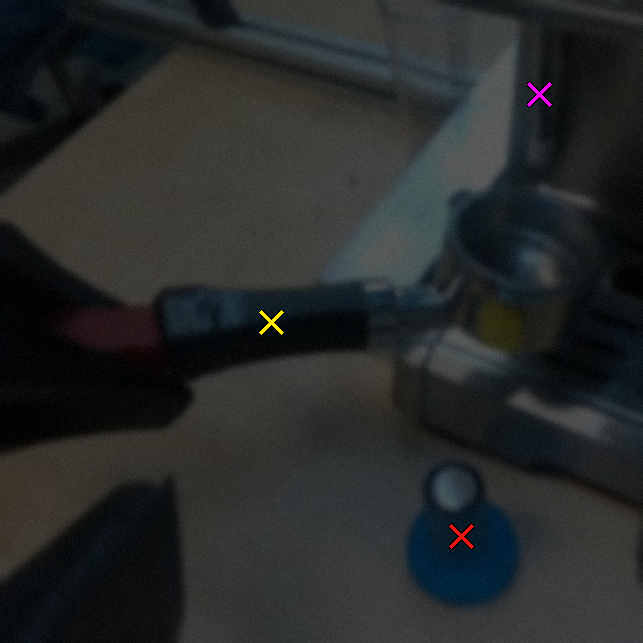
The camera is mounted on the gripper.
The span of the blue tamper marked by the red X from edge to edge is 4.9 cm.
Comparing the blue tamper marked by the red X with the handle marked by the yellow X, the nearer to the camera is the handle.
